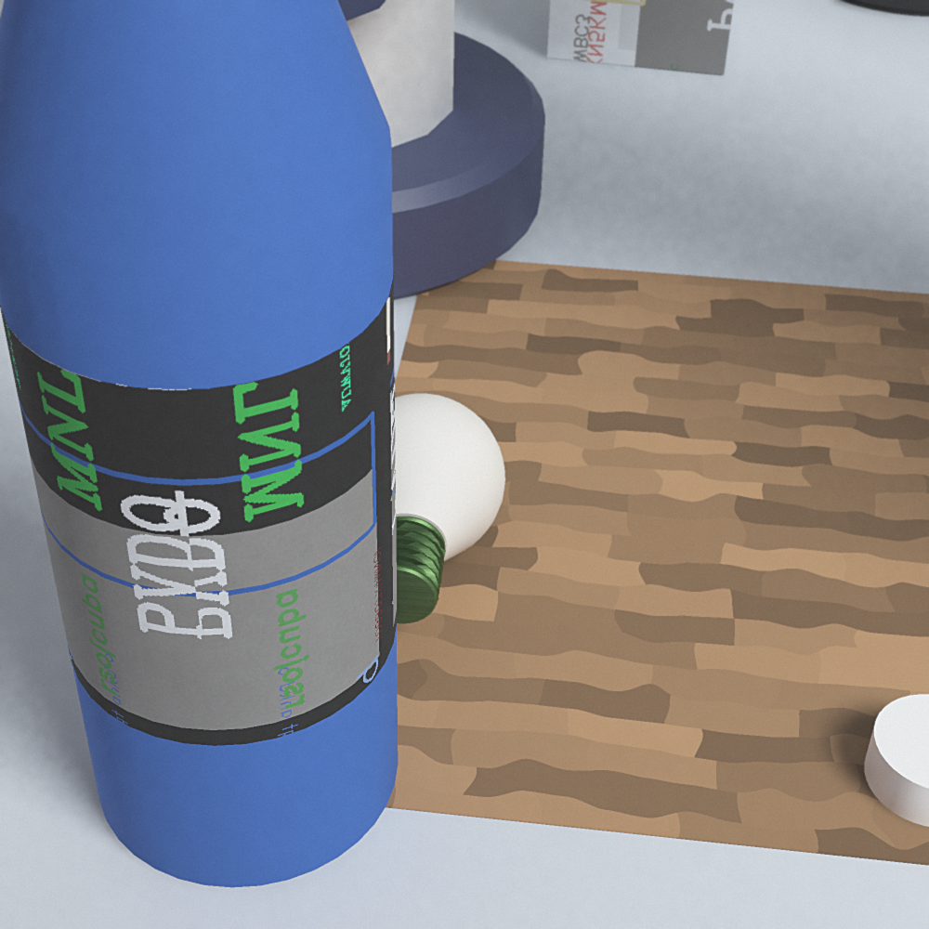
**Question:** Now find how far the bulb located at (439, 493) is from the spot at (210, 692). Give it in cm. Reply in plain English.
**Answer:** Measured in 3D, the distance from the spot at (210, 692) to the bulb located at (439, 493) is 9.1 centimetres.

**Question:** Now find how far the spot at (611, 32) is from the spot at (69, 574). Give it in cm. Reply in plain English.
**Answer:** Measured in 3D, the distance from the spot at (69, 574) to the spot at (611, 32) is 37.7 centimetres.

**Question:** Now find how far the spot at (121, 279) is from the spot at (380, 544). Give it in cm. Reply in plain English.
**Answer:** Measured in 3D, the distance from the spot at (380, 544) to the spot at (121, 279) is 7.4 centimetres.

